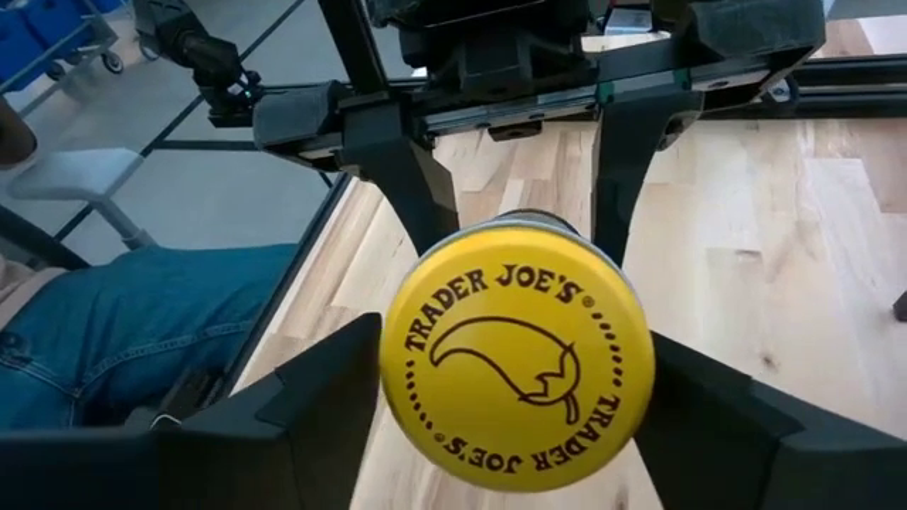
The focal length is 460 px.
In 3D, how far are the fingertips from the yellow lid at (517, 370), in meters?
~0.032 meters.
